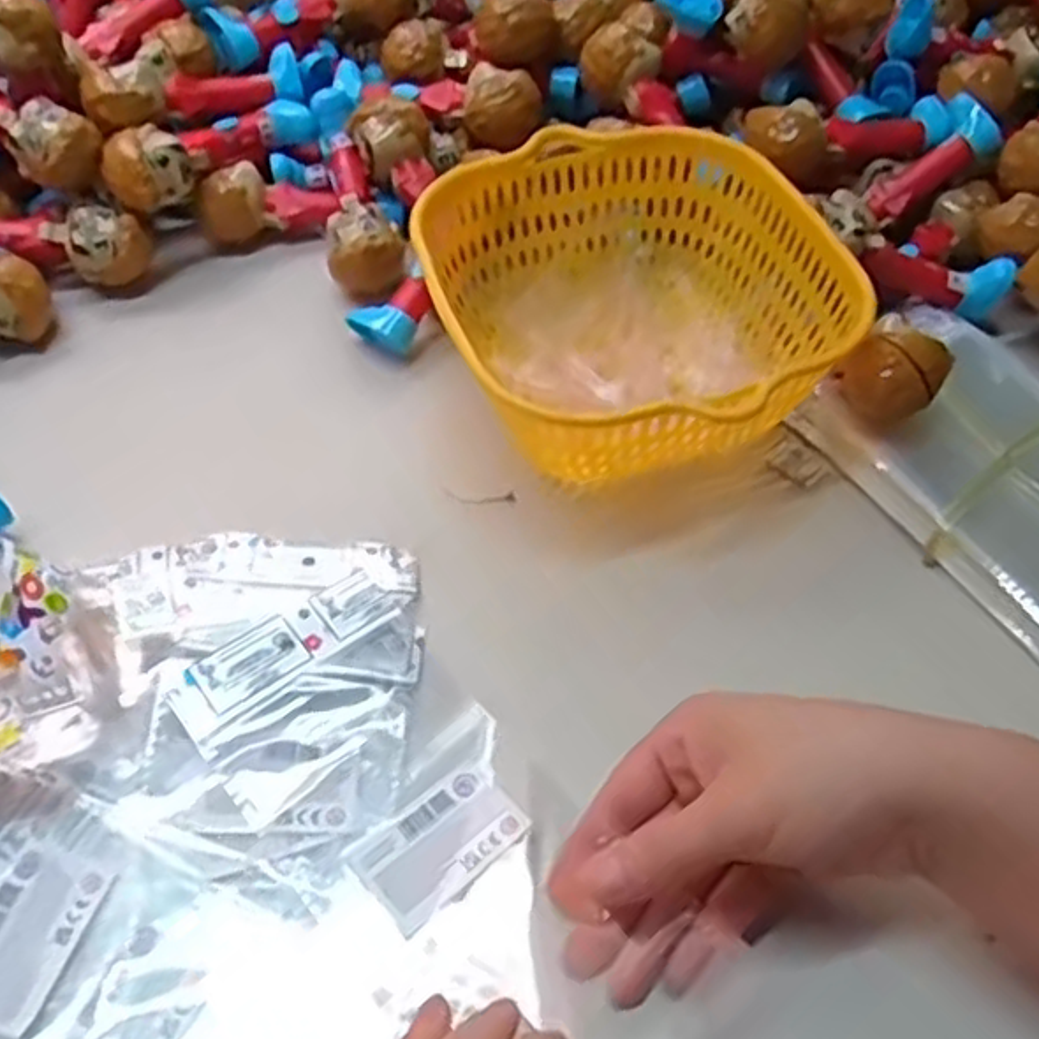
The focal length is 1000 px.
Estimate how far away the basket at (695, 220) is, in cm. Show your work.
Edges: (548, 125), (745, 446)
True size ~ 18.9 cm
Apparent size = sqrt((745 - 548)**2 + (446 - 125)**2) = 377 px
Depth = focal length * true size / apparent size = 1000 * 18.9 / 377 = 50.1 cm
